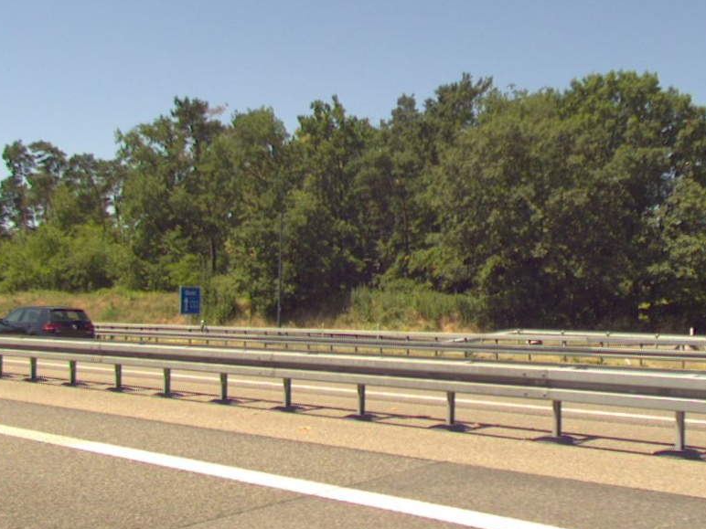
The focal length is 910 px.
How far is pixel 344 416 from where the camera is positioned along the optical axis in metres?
11.0

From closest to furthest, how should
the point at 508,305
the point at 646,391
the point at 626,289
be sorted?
the point at 646,391 < the point at 626,289 < the point at 508,305

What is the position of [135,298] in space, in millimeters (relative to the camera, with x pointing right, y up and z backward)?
(-16529, -2529, -70274)

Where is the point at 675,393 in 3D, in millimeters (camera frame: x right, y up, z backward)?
(2825, -1098, -7864)

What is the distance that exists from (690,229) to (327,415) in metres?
43.6

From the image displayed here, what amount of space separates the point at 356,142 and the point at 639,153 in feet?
83.9

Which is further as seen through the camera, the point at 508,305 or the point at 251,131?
the point at 251,131

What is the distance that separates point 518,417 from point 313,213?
50057mm

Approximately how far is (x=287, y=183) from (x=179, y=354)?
50342 mm

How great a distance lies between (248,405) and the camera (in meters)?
12.1

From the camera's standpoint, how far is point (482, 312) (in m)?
52.8

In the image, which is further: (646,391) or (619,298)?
(619,298)

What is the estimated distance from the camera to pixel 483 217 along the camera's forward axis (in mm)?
55582

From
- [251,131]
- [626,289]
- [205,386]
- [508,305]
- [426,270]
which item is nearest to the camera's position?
[205,386]

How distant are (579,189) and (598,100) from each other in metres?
6.22

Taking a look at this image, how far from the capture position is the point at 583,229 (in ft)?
192

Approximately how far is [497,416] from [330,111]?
62738 mm

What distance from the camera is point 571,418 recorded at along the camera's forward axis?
35.0ft

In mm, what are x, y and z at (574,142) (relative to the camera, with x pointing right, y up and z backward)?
(12260, 6571, -50063)

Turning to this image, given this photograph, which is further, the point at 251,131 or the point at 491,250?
the point at 251,131

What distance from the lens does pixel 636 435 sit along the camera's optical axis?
9329 mm

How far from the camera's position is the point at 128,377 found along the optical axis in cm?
1719

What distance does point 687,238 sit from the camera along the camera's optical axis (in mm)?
47592
